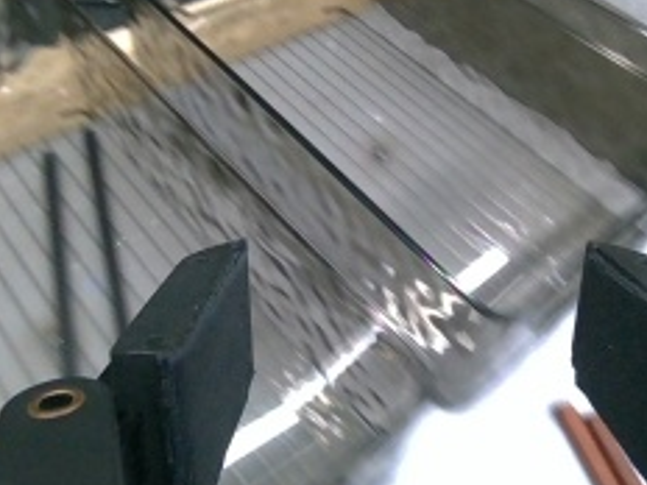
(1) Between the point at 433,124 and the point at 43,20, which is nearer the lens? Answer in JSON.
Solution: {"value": "point at 43,20"}
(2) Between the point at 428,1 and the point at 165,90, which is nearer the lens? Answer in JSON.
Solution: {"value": "point at 165,90"}
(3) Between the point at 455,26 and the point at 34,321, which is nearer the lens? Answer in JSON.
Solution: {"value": "point at 34,321"}
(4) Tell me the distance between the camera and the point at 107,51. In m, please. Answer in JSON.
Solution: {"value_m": 0.265}
